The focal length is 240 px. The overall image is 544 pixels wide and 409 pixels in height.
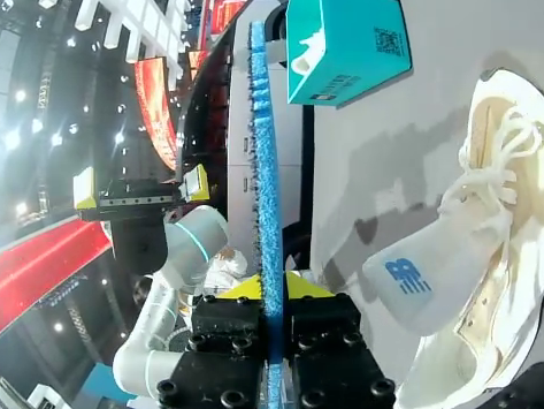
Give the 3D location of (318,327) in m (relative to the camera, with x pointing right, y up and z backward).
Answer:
(0.015, -0.042, -0.074)

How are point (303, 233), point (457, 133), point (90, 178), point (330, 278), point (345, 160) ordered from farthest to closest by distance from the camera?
point (303, 233) → point (330, 278) → point (345, 160) → point (457, 133) → point (90, 178)

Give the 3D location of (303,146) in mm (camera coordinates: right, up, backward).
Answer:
(342, 633, -2625)

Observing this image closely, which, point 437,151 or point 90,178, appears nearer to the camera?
point 90,178

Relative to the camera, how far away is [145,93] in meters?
5.30

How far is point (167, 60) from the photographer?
18.325 ft

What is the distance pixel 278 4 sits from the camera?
2.25 meters

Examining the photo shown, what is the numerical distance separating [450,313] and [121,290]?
272.41 inches

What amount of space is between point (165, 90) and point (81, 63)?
7.908 feet

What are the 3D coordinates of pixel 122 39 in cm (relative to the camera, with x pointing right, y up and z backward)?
(-401.1, 422.6, -443.3)

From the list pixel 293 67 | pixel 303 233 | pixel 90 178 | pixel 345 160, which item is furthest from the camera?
pixel 303 233

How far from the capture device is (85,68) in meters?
3.65

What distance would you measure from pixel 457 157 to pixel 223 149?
257.6 cm

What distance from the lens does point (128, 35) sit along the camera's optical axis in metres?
4.56

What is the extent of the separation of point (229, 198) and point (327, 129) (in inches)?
79.35

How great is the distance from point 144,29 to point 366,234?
7.76 metres

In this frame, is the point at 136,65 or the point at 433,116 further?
the point at 136,65

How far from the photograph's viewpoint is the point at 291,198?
272.1 centimetres

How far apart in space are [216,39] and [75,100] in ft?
12.73

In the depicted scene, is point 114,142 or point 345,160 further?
point 114,142

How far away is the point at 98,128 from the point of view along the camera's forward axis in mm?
4448

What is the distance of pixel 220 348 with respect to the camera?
0.224ft

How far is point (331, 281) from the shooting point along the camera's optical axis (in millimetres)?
716
